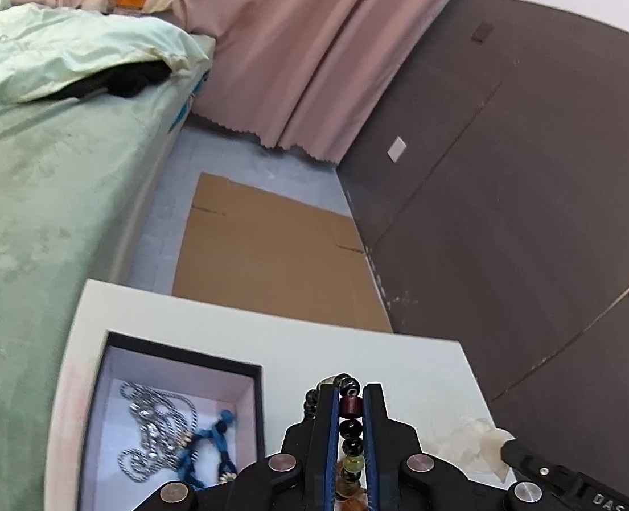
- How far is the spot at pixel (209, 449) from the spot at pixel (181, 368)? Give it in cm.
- 6.0 cm.
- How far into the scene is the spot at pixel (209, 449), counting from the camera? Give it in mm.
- 203 mm.
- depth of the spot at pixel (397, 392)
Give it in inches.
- 12.5 in.
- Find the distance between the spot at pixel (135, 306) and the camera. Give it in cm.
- 26.2 cm.
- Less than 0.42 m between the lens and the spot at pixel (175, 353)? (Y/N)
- Y.
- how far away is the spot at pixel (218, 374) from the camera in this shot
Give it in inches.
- 8.2 in.
